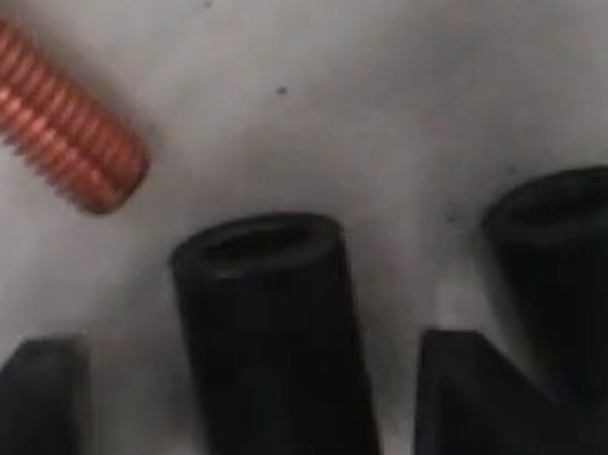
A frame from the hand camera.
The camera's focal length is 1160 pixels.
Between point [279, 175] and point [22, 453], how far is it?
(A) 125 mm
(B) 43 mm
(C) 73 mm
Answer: B
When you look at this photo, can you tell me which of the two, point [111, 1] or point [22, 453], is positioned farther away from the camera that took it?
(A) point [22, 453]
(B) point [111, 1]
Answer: B
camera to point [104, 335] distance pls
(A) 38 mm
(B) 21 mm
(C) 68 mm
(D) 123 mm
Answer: D
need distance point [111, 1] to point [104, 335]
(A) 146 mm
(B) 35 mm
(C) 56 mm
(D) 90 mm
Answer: B
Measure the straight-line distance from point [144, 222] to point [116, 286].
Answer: 7 mm
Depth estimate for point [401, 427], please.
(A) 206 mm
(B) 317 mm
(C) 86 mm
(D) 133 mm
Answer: D
